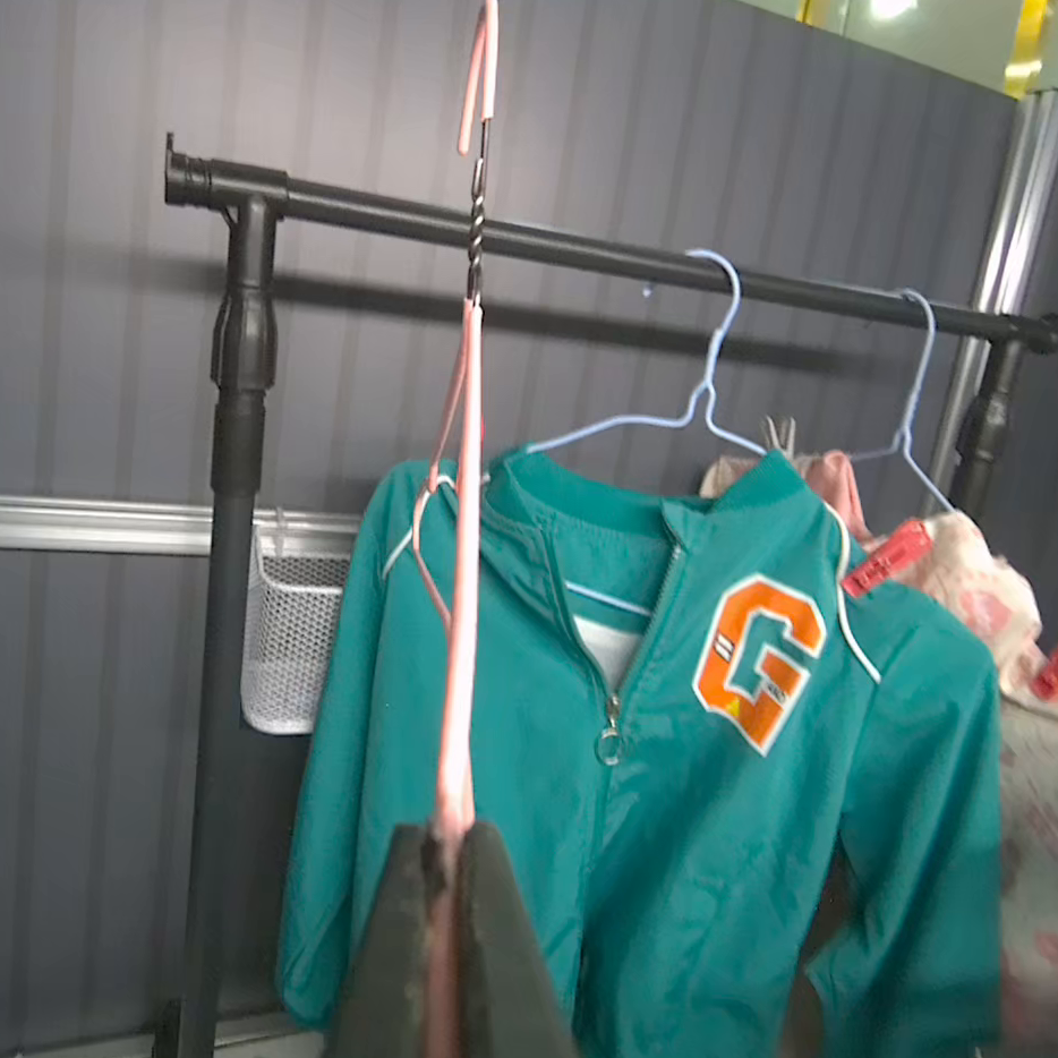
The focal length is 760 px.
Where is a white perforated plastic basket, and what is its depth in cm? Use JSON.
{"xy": [293, 603], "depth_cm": 53.8}
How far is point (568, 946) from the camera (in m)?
0.510
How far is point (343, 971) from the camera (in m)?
0.560
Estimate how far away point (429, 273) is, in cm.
64.3
